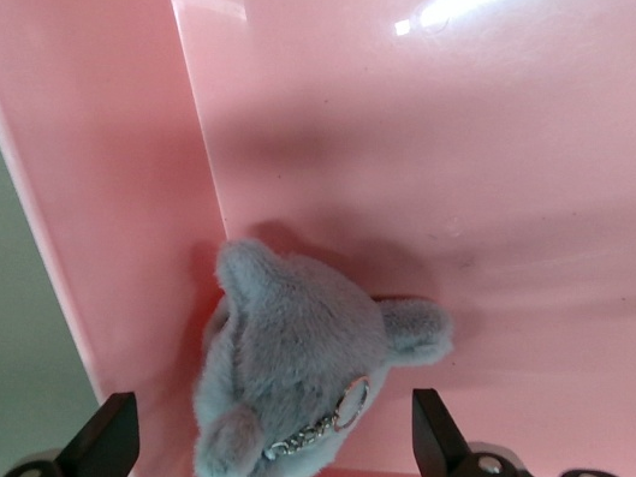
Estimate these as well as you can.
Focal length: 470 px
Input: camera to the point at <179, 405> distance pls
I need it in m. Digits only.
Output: 0.20
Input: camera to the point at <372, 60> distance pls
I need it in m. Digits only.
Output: 0.19
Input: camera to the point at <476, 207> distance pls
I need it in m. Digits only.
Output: 0.20
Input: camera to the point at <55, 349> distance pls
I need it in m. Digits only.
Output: 0.29
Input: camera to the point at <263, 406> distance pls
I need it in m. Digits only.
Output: 0.17
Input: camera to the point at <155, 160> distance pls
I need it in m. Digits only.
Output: 0.19
